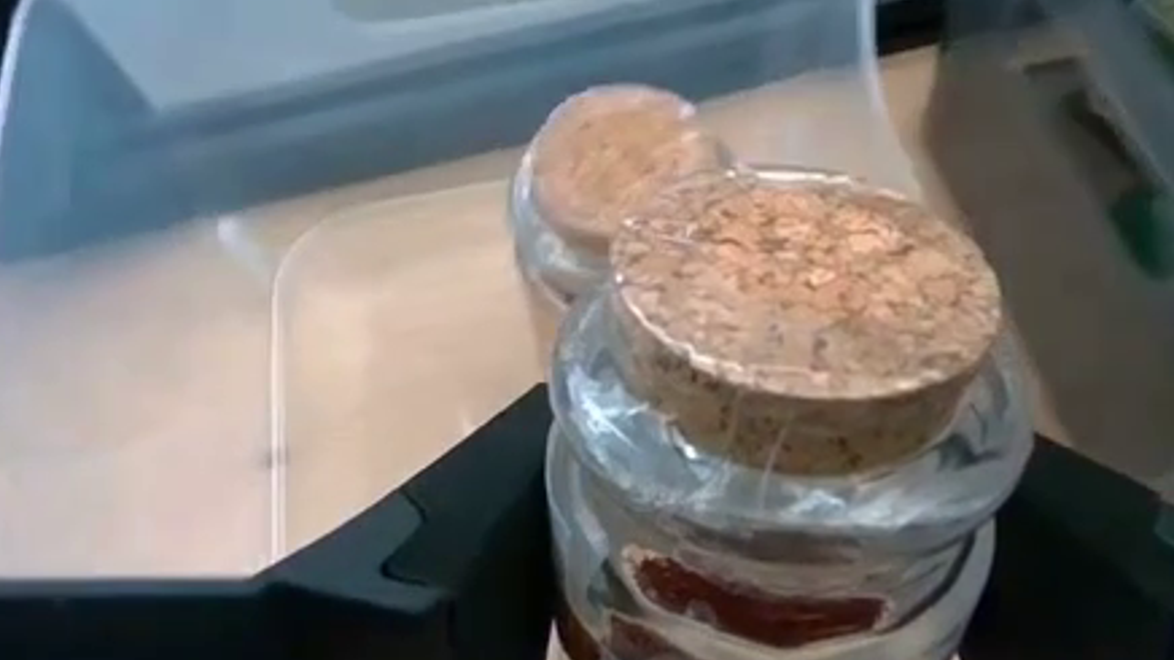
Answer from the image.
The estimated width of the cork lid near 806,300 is three centimetres.
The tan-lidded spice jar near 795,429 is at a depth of six centimetres.
